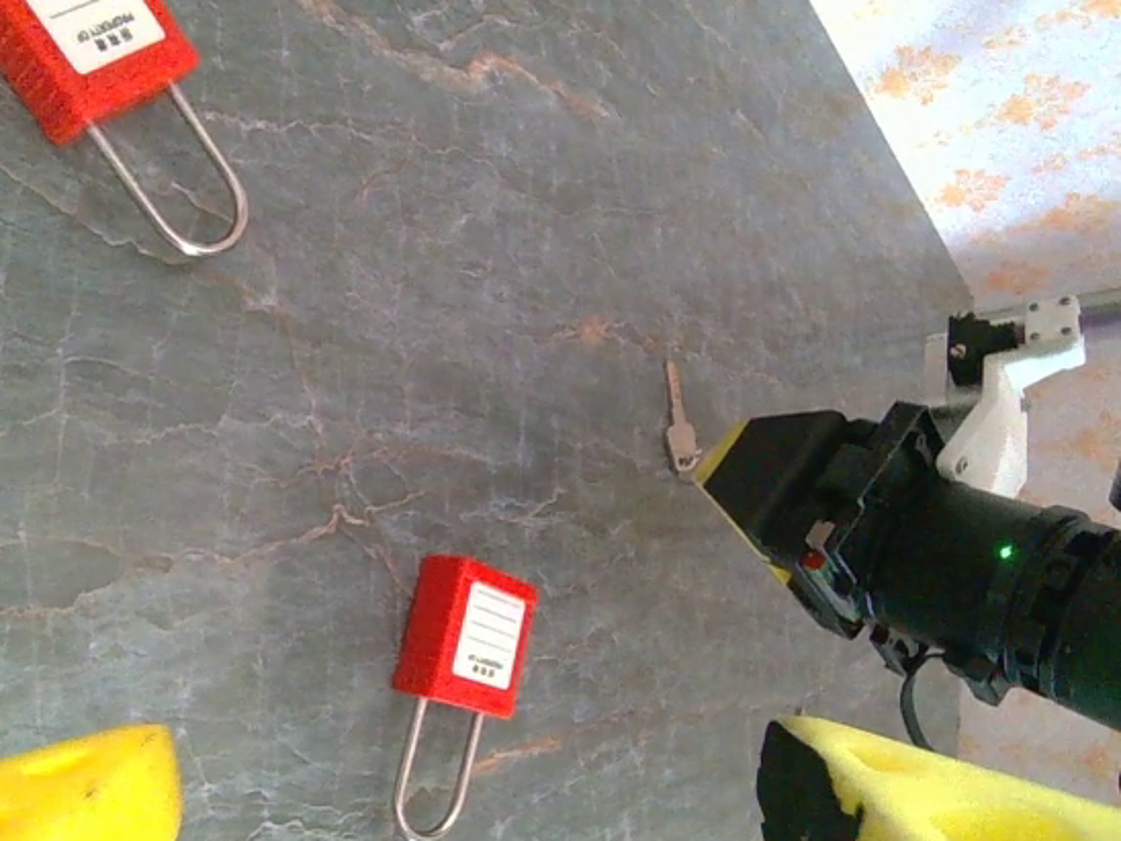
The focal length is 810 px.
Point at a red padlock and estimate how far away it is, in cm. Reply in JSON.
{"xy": [473, 614], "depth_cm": 25.7}
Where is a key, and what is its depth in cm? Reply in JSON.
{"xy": [682, 440], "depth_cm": 38.5}
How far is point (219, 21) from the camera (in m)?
0.229
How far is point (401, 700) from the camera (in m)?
0.260
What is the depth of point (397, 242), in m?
0.271
